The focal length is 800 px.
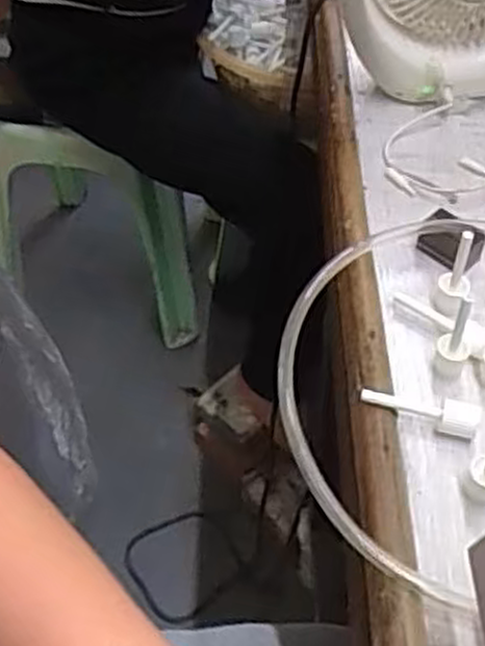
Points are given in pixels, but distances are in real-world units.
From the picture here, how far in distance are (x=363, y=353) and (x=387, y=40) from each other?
0.278 meters

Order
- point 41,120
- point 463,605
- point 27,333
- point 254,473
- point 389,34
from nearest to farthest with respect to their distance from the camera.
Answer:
point 463,605, point 389,34, point 27,333, point 41,120, point 254,473

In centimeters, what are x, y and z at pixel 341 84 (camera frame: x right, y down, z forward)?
(8.4, -20.1, 65.6)

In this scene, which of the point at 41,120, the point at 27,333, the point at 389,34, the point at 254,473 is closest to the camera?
the point at 389,34

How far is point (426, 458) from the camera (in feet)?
1.458

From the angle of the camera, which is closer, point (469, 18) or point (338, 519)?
point (338, 519)

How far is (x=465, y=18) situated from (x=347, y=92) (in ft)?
0.363

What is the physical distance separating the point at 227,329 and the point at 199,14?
0.565m

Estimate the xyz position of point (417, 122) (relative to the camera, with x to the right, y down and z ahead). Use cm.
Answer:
(14.0, -16.0, 61.9)

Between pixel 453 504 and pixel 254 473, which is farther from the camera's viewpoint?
pixel 254 473

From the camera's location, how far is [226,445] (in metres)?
1.216

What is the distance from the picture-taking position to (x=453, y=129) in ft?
2.051

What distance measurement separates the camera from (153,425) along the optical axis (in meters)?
1.306

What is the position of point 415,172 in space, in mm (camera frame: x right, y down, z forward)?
(131, -113, 590)

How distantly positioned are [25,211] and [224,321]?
524mm

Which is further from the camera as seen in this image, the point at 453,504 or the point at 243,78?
the point at 243,78

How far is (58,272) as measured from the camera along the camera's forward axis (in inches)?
61.03

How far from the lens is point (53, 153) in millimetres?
1088

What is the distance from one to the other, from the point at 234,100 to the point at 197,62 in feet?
0.222

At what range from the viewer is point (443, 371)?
47.7 centimetres

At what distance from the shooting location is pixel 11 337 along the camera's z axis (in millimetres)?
928

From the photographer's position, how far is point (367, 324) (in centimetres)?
49.4

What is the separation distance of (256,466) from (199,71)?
1.840 ft
